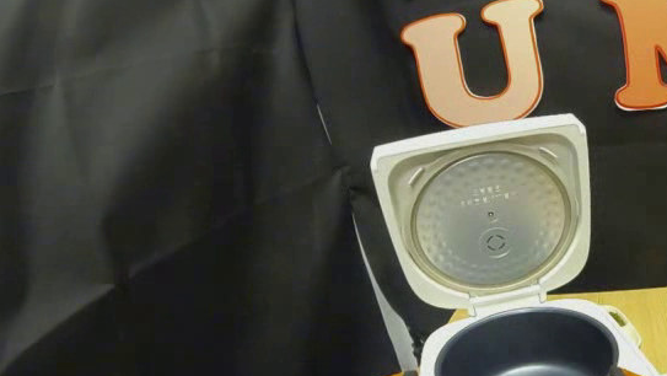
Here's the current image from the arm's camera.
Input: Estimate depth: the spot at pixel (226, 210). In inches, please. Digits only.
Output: 31.8
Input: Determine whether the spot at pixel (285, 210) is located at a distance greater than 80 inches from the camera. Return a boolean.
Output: False
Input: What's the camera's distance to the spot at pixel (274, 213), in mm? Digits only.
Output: 905
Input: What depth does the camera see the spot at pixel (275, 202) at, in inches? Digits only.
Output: 36.0
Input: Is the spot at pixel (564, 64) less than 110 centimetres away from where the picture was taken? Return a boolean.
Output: True
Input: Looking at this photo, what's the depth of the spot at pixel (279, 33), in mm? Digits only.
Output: 990
